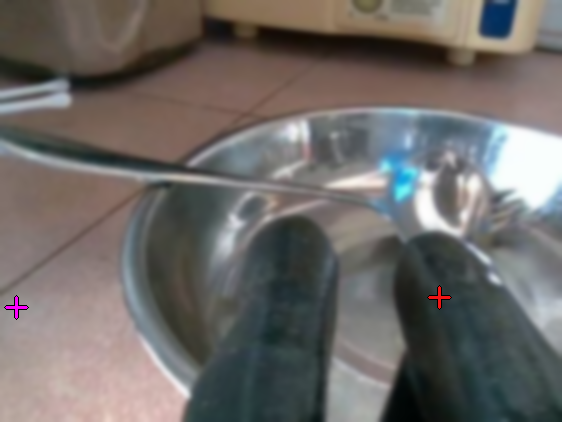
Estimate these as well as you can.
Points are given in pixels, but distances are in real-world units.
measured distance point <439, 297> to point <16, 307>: 14.0 cm
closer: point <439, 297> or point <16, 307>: Point <439, 297>
